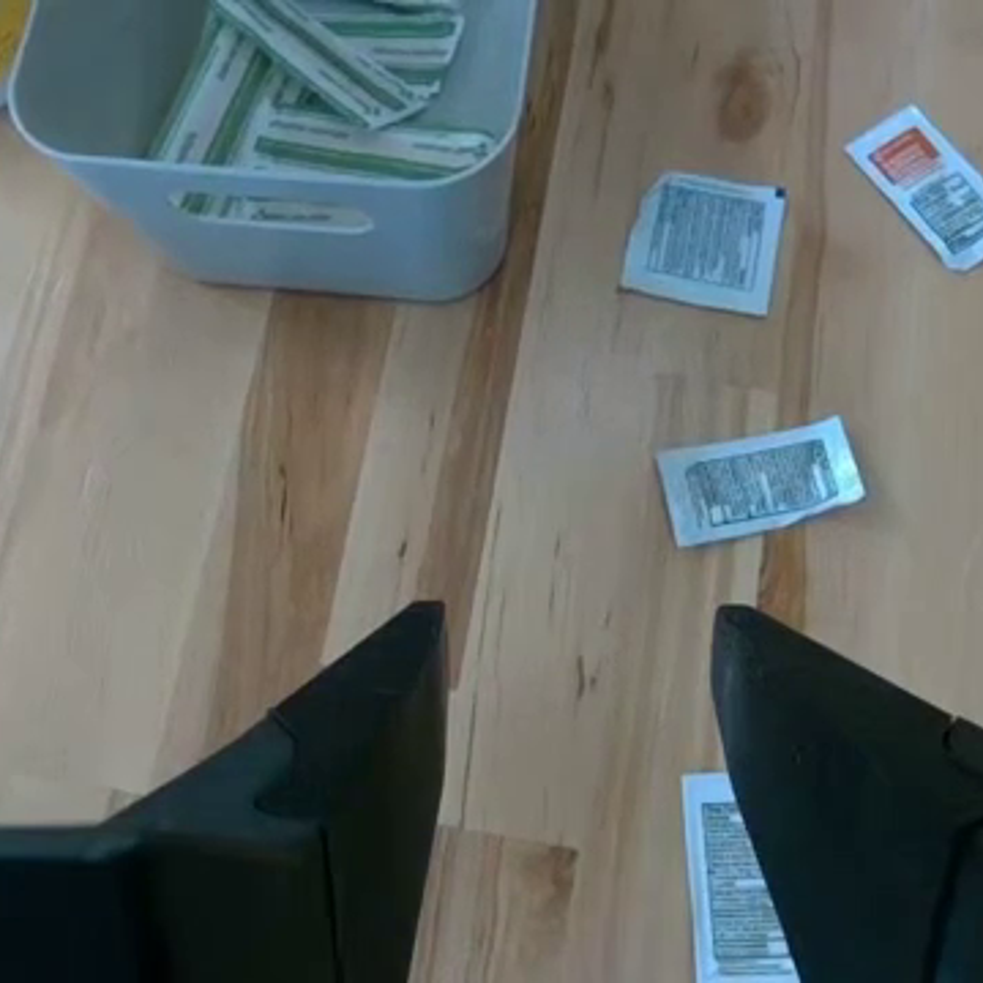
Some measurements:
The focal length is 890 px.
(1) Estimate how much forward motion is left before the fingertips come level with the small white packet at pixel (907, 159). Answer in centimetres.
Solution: 23.9 cm
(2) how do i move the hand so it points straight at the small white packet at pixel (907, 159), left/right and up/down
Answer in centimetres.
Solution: right: 13.0 cm and up: 6.2 cm
